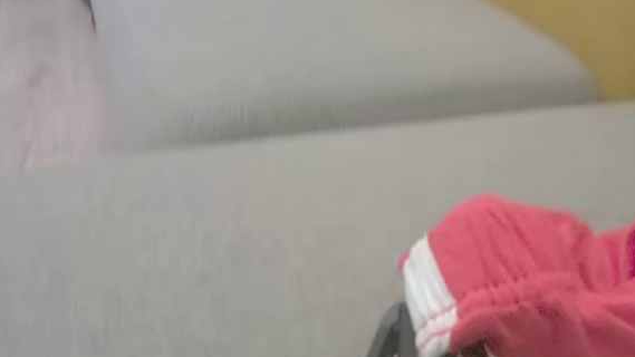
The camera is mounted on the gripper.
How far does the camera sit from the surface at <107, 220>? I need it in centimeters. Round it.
approx. 31 centimetres
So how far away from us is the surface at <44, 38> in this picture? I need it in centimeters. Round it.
approx. 169 centimetres
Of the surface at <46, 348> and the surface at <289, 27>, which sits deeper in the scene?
the surface at <289, 27>
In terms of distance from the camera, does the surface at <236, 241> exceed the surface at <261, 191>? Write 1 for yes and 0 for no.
0
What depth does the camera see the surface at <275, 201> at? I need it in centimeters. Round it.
approx. 33 centimetres
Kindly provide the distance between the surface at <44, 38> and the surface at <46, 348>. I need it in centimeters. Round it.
approx. 164 centimetres
